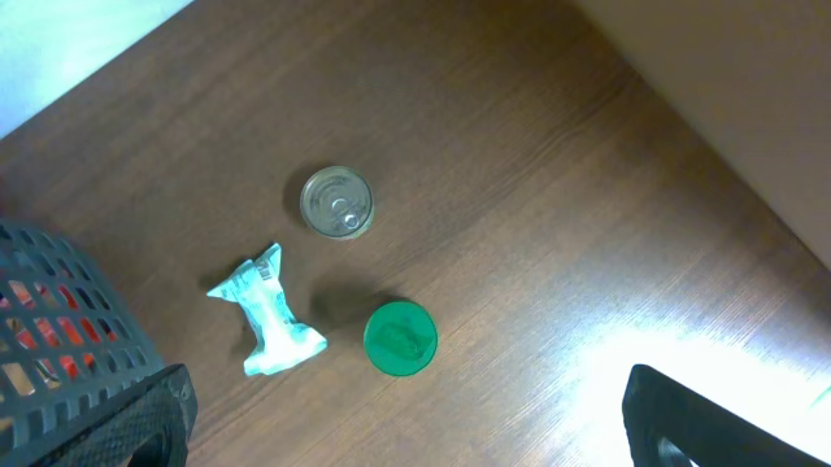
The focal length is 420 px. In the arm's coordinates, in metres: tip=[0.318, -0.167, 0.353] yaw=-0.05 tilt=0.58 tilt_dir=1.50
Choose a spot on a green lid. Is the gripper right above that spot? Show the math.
Green lid: pixel (399, 335)
Spot straight below the gripper: (408, 321)
Error right in the image ≈ -0.007 m
Error up in the image ≈ -0.012 m
Image right, in the arm's axes = (cos(yaw), sin(yaw)) = (cos(-0.05), sin(-0.05)) = (0.999, -0.050)
Image up, in the arm's axes = (-sin(yaw), cos(yaw)) = (0.050, 0.999)
Move = error right · image right + error up · image up = -0.007 · (0.999, -0.050) + (-0.012) · (0.050, 0.999) = (-0.008, -0.012) m
Target = tip + move = (0.318, -0.167) + (-0.008, -0.012) = (0.310, -0.179) m
Distance to move = √((-0.008)² + (-0.012)²) = 0.014 m
Lined up (within 0.02 m)? 0.014 < 0.02, so yes
